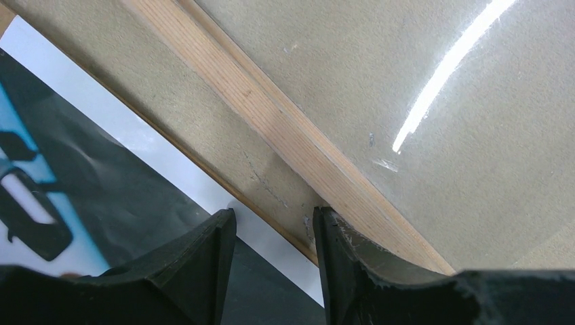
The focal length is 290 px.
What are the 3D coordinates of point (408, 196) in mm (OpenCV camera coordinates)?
(61, 16, 152)

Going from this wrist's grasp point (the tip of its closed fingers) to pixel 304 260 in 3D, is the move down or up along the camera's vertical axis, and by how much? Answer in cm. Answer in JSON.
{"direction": "down", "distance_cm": 2.7}

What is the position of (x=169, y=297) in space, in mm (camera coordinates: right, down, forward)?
(-30, 32, 70)

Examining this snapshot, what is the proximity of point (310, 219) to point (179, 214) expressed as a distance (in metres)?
0.07

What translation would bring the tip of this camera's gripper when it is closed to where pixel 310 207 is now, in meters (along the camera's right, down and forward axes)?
(0.017, -0.003, 0.005)

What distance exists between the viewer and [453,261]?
161 millimetres

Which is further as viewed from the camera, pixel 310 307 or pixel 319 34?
pixel 310 307

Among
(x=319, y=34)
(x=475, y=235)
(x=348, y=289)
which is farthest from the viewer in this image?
(x=475, y=235)

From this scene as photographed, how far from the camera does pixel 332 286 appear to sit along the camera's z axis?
0.11 meters

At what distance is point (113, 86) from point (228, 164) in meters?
0.07

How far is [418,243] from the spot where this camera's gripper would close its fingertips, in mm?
76

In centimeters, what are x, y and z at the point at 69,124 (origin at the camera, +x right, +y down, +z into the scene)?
(-10.7, -2.0, 13.9)

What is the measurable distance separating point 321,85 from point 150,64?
0.08 m

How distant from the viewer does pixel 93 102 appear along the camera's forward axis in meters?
0.14

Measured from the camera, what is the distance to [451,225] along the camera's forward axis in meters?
0.16

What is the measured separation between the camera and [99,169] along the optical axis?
144 mm

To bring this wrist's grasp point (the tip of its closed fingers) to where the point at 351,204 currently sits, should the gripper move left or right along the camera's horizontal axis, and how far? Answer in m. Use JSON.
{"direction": "right", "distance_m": 0.036}

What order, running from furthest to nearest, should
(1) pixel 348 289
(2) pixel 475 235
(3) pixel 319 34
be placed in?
(2) pixel 475 235, (3) pixel 319 34, (1) pixel 348 289

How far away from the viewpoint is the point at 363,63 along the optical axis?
136 millimetres

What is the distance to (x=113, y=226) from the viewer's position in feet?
0.50

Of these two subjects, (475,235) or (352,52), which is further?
(475,235)

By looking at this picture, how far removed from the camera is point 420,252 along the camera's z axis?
0.495 feet

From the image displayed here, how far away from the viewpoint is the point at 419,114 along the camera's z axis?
14.1 cm

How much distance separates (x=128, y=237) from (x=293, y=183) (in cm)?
9.2

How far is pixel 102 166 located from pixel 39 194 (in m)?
0.04

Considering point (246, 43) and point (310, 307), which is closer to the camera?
point (246, 43)

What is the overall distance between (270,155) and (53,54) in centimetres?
10.9
